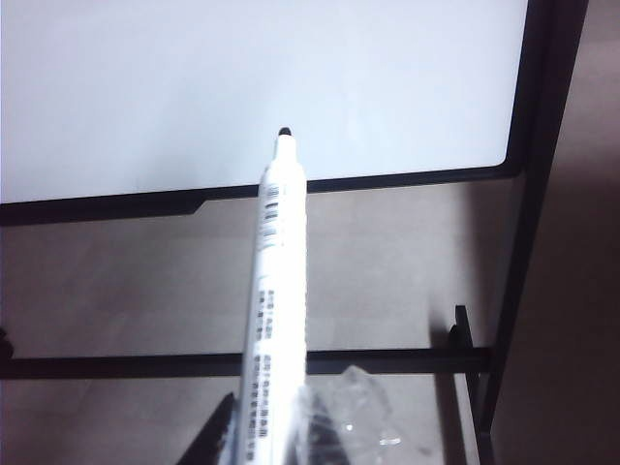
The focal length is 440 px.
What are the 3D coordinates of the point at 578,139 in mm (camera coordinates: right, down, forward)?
(856, -296, 1440)

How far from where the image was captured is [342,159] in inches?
17.13

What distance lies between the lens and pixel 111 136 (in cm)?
43.7

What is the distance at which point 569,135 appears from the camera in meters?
1.464

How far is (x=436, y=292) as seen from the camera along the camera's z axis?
1.198 m

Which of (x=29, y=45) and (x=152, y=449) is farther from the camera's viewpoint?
(x=152, y=449)

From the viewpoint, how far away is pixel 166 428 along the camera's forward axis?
1064 mm

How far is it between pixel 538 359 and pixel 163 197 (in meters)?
0.909

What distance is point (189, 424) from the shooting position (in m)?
1.061

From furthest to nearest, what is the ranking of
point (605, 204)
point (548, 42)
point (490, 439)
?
point (605, 204) → point (490, 439) → point (548, 42)

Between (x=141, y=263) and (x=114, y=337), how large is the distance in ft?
0.929

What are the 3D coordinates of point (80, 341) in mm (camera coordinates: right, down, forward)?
(-679, 319, 1282)

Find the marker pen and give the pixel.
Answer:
(276, 281)

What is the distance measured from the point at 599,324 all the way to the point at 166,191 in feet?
3.370

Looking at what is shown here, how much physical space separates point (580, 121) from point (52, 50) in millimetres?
1599

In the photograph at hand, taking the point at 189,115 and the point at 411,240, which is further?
the point at 411,240

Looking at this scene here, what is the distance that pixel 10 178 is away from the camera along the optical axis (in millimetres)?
486

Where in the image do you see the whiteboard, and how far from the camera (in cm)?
[193,88], 39.7 cm

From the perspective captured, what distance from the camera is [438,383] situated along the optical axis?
3.293 feet
